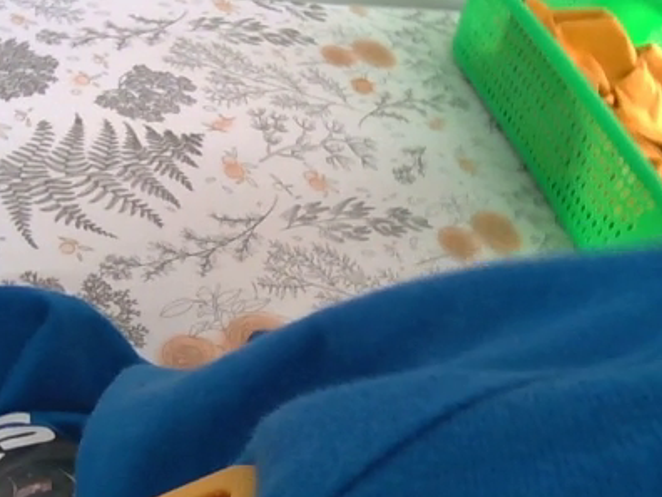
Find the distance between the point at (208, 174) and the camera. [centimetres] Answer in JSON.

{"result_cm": 41.6}

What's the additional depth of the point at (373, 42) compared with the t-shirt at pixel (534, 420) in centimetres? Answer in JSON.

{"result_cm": 53.3}

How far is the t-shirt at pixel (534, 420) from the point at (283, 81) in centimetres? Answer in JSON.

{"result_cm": 47.4}

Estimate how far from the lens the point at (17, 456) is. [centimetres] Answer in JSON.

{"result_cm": 22.4}

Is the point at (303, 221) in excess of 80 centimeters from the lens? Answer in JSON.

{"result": false}

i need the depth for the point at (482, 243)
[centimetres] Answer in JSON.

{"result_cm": 47.3}

